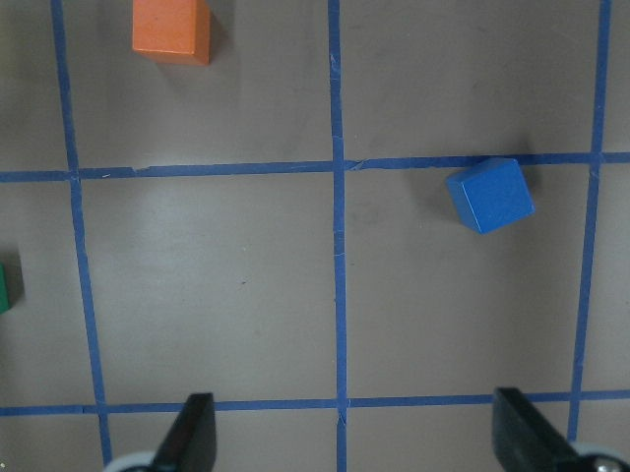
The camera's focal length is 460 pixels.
Query: how much do i slide the jaws over and up or down so they're lined up on the blue block at <488, 192>
(Unit: cm) Digits only. Use signs: + is right and up.
Result: (12.8, 6.9)
Query: With 10 centimetres more along my pointing direction, would I still be short of the blue block at <488, 192>? True or false?
Result: true
Query: how much distance between gripper fingers and the green block at <3, 282>
(Unit: cm) Digits only.
Result: 41.7
